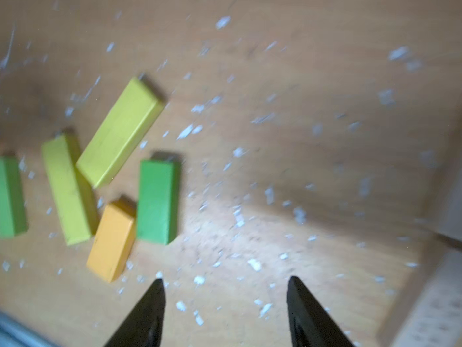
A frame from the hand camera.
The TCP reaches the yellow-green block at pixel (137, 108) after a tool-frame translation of 66mm to the left, 47mm up and 110mm forward.
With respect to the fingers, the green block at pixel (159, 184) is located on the left.
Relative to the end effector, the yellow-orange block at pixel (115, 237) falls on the left.
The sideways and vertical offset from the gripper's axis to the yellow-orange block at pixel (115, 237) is 88mm to the left and 46mm down.
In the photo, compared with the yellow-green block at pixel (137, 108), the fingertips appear lower.
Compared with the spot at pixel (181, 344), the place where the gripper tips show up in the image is higher.
